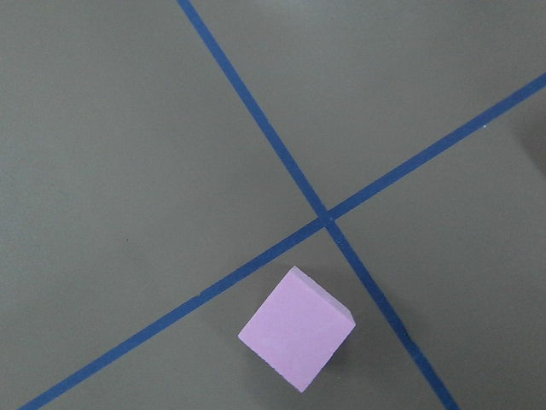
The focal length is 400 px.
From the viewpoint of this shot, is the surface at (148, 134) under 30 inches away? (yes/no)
Yes.
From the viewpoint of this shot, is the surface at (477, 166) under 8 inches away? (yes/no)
No.
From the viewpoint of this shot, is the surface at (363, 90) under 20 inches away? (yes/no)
Yes.
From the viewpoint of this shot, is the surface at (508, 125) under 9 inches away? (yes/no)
No.
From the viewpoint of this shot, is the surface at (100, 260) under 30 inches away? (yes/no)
Yes.
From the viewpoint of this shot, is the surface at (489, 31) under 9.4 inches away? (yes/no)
No.
